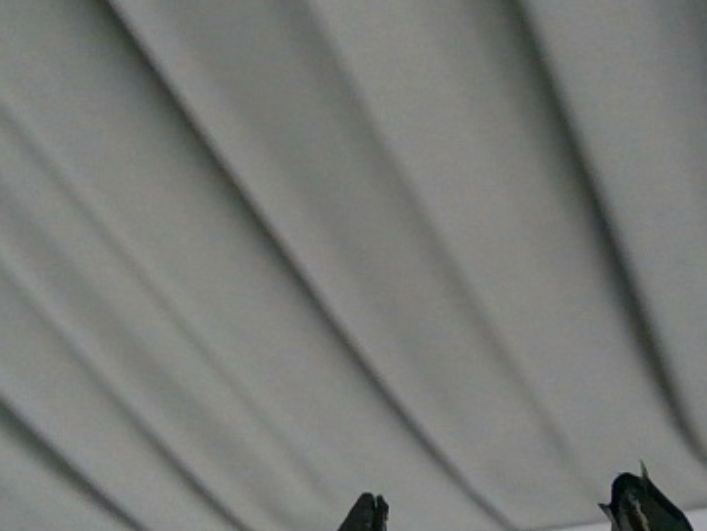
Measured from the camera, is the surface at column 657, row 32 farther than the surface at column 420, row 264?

no

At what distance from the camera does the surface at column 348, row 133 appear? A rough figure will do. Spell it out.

sixteen inches

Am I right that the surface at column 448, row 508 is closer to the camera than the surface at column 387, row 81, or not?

no

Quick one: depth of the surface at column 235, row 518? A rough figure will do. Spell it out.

twenty-six inches

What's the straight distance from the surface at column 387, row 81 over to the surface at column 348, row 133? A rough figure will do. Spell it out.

two inches

